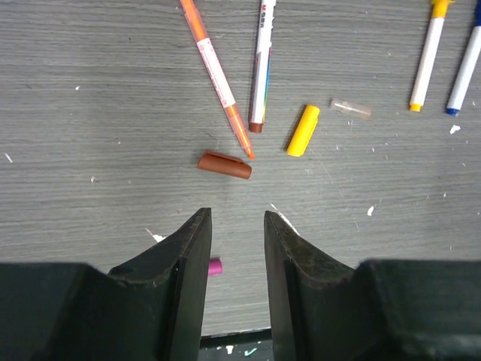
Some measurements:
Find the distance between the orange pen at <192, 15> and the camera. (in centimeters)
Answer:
Roughly 20.0 centimeters from the viewpoint.
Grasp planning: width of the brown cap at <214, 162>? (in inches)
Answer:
It measures about 0.6 inches.
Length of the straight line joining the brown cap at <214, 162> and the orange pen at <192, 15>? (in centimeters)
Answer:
My estimate is 10.2 centimeters.
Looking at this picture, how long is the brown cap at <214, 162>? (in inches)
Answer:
1.6 inches or so.
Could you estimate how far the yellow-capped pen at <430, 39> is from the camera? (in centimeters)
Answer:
Depth: 23.5 centimeters.
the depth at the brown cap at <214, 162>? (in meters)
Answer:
The brown cap at <214, 162> sits about 0.223 meters away.
